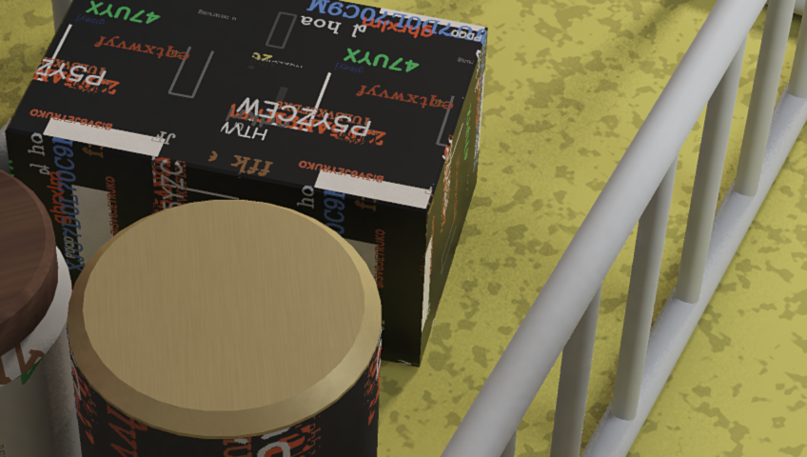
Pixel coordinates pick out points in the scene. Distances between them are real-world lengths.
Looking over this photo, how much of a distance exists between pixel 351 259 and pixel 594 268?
6.1cm

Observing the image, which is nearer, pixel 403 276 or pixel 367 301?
pixel 367 301

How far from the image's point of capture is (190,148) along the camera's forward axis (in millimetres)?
642

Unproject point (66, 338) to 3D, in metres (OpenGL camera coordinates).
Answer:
(-0.083, -0.027, -0.574)

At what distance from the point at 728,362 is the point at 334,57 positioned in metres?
0.14

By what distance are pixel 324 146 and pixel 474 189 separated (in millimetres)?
93

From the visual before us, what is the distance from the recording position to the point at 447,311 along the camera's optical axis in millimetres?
692

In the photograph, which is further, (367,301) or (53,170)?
(53,170)

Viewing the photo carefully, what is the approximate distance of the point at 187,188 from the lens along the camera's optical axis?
64.5 cm

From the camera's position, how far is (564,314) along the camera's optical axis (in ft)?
1.71

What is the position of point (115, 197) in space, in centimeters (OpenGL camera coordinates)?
(-8.1, 0.9, -65.5)

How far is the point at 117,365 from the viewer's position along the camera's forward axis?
53.2 cm

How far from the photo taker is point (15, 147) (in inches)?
25.57

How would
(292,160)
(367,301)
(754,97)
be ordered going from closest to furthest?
(367,301)
(292,160)
(754,97)

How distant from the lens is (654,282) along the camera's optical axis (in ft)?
2.00

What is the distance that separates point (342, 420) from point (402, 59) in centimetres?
15.9

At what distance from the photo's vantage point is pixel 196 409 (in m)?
0.52

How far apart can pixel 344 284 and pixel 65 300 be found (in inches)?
2.87

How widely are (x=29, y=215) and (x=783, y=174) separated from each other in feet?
0.89

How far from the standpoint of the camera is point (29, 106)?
25.66 inches

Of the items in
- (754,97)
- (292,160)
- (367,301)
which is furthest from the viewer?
(754,97)

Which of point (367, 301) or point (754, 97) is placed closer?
point (367, 301)

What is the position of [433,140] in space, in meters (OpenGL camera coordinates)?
(0.008, 0.024, -0.647)
